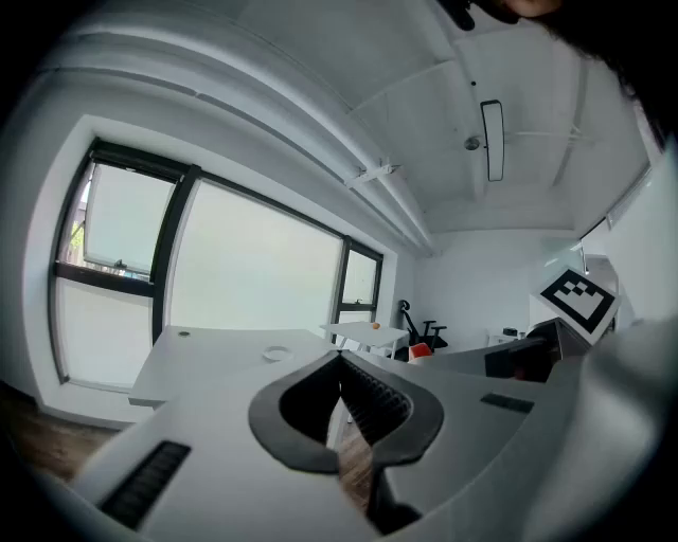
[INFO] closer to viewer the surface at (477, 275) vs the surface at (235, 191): The surface at (235, 191).
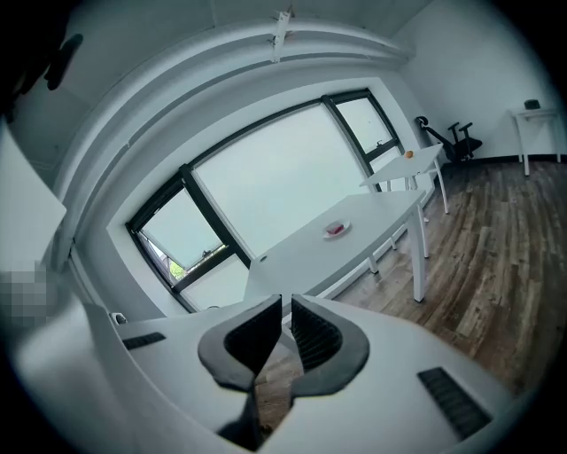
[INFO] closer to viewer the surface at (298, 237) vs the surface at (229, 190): The surface at (298, 237).
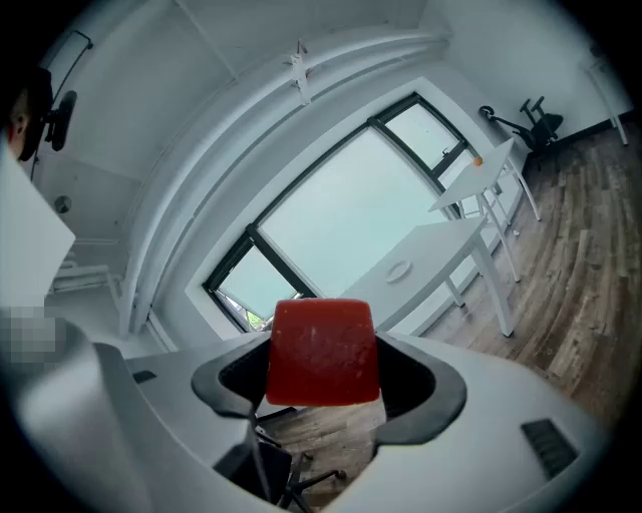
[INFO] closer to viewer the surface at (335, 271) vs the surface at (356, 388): The surface at (356, 388).
